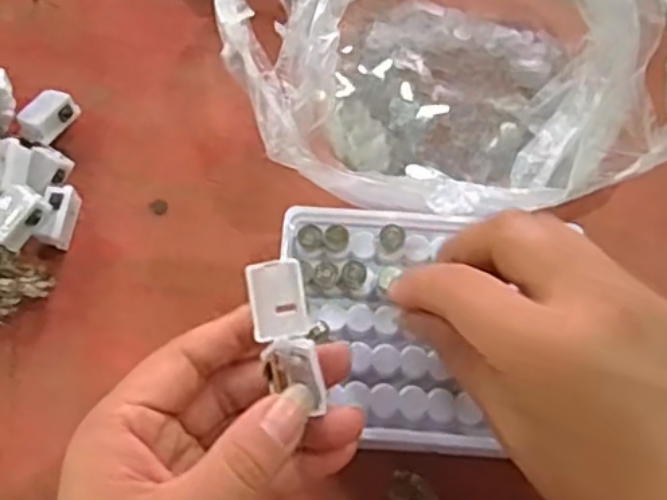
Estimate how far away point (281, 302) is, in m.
0.270
